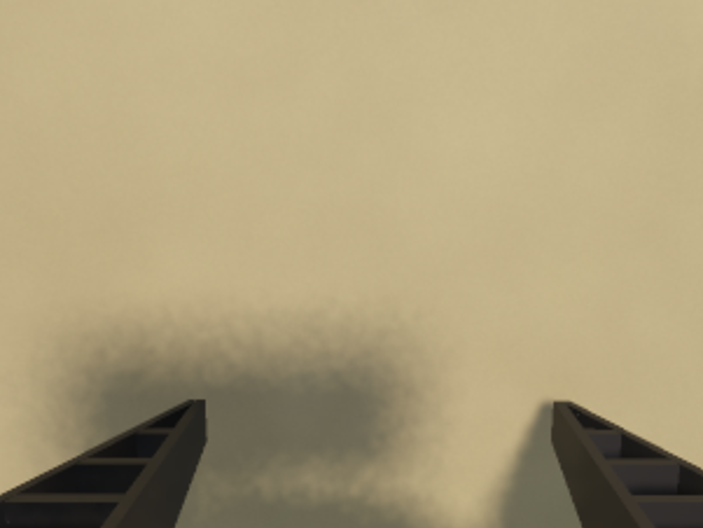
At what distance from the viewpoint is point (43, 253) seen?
0.486ft

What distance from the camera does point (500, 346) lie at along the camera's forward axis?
14.9 cm

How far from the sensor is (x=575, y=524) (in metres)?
0.160

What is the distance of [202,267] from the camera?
0.147 meters

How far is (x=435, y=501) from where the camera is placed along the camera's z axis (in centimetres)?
16.0

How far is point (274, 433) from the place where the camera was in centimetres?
15.7

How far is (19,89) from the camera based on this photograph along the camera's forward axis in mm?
140

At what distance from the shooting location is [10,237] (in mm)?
148

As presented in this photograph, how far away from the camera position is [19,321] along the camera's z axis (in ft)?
0.500

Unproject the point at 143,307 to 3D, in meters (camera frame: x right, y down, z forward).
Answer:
(-0.040, 0.008, 0.150)
